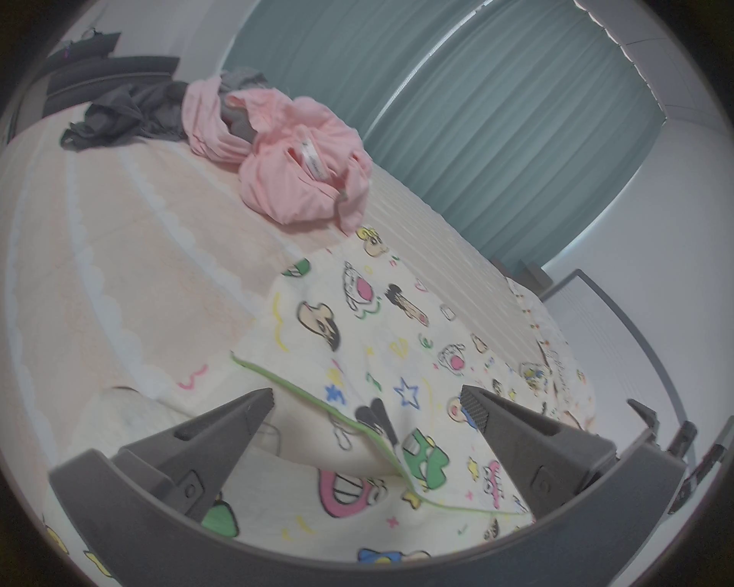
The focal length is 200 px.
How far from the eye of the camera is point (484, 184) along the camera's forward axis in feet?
3.633

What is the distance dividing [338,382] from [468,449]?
0.504 feet

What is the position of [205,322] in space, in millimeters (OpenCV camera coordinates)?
(-96, 18, 99)

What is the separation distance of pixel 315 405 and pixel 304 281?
94mm

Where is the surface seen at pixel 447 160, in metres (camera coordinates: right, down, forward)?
(0.536, -0.869, 1.086)

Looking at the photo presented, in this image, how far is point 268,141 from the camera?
18.1cm

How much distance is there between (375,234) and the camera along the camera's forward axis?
0.255 meters

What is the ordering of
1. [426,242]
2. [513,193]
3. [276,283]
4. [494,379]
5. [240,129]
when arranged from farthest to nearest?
[513,193]
[426,242]
[494,379]
[240,129]
[276,283]

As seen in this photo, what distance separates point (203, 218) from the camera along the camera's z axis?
142 millimetres

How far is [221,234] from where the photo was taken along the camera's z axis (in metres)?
0.145

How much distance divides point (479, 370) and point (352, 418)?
0.212 metres

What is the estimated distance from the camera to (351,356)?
0.144 metres

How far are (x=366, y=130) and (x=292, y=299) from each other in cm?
145.3

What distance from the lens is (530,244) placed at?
1241 millimetres

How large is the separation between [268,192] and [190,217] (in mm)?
79

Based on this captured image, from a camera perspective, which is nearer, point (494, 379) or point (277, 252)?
point (277, 252)

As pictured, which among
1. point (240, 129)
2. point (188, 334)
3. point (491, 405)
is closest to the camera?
point (491, 405)

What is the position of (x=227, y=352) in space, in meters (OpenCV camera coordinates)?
(-0.078, 0.033, 0.096)

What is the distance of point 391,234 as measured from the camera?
36.3cm

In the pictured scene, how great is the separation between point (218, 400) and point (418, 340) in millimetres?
175

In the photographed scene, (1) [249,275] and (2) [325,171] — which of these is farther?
(2) [325,171]

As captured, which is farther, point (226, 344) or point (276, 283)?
point (276, 283)

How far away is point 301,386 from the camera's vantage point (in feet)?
0.297
